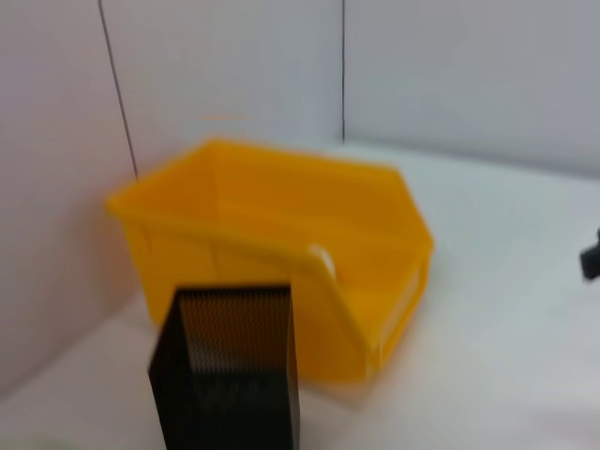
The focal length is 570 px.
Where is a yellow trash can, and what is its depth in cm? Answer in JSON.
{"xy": [236, 213], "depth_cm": 53.7}
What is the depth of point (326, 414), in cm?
39.9
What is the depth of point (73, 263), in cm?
45.6
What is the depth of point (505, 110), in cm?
71.5
